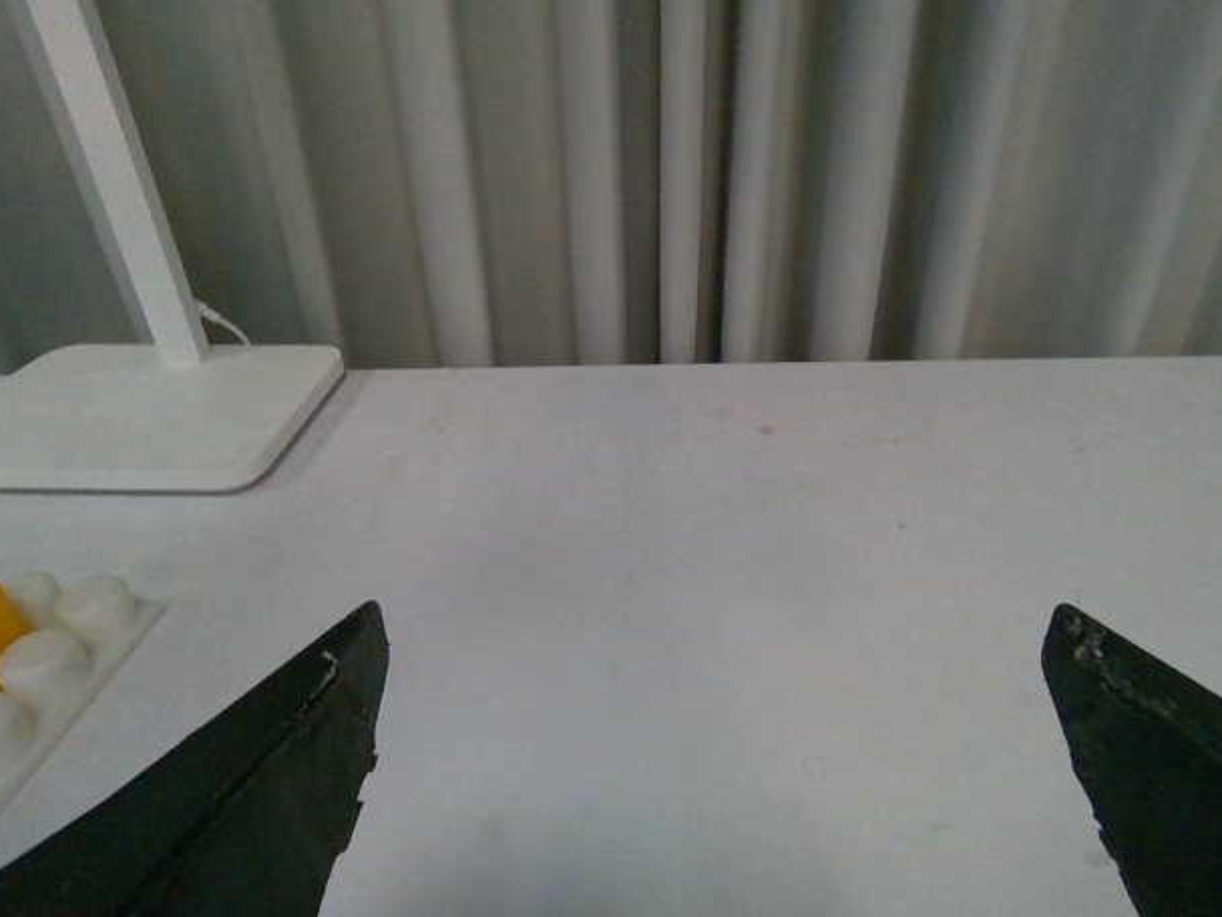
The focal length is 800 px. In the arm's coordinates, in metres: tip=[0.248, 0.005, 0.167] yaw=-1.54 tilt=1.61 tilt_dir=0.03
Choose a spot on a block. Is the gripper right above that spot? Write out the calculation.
Block: at (3, 610)
Spot straight below the gripper: below the picture
Gap right in the picture ≈ -0.267 m
Gap up in the picture ≈ 0.172 m
Picture right, in the arm's axes = (cos(yaw), sin(yaw)) = (cos(-1.54), sin(-1.54)) = (0.031, -1.000)
Picture up, in the arm's axes = (-sin(yaw), cos(yaw)) = (1.000, 0.031)
Move = gap right · picture right + gap up · picture up = -0.267 · (0.031, -1.000) + 0.172 · (1.000, 0.031) = (0.164, 0.272) m
New position = tip + move = (0.248, 0.005) + (0.164, 0.272) = (0.412, 0.277) m
Distance to move = √(0.164² + 0.272²) = 0.318 m
Lined up (within 0.02 m)? 0.318 ≥ 0.02, so no
